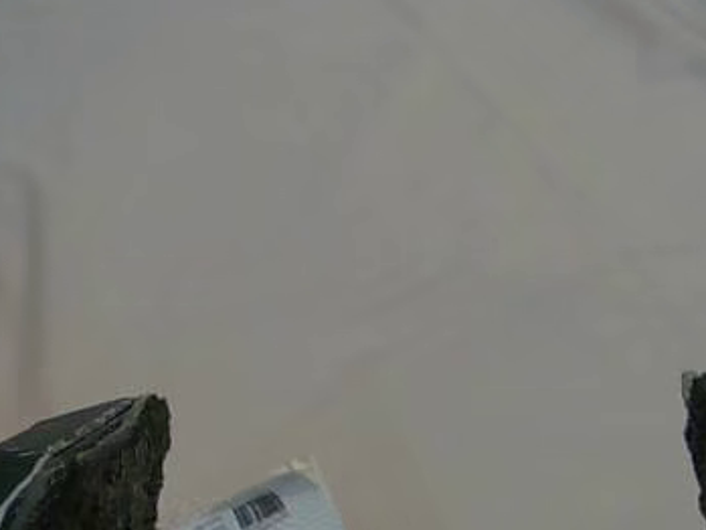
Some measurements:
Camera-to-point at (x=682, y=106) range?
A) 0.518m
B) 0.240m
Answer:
A
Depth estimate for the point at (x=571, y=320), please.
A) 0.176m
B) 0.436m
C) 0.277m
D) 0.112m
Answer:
B
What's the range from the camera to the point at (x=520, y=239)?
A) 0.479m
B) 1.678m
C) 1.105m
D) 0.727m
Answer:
A
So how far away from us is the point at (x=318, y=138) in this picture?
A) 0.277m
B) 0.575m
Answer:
B
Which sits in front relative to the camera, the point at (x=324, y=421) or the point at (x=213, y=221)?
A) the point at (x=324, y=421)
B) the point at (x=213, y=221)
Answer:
A
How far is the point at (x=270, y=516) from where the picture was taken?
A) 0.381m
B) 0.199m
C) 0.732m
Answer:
A
